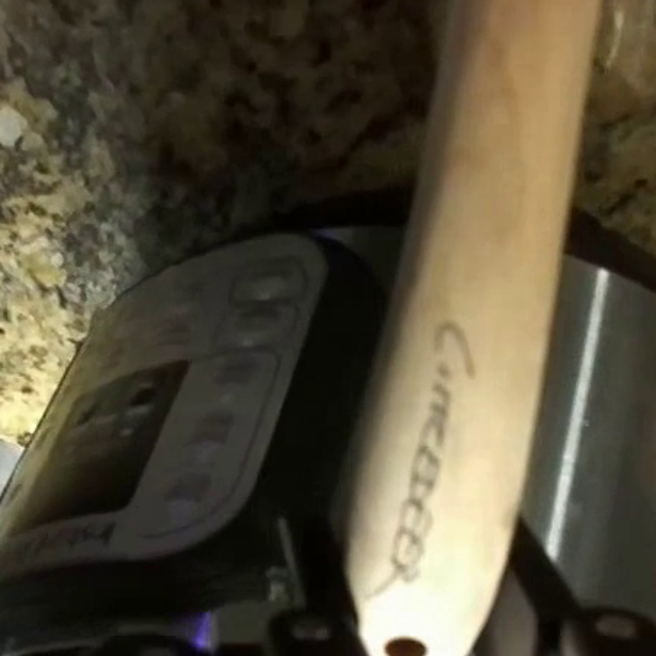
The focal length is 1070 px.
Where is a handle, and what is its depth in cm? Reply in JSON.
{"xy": [489, 281], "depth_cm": 14.5}
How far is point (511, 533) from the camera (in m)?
0.152
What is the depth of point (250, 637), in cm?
21.9
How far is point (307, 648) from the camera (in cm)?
12.3
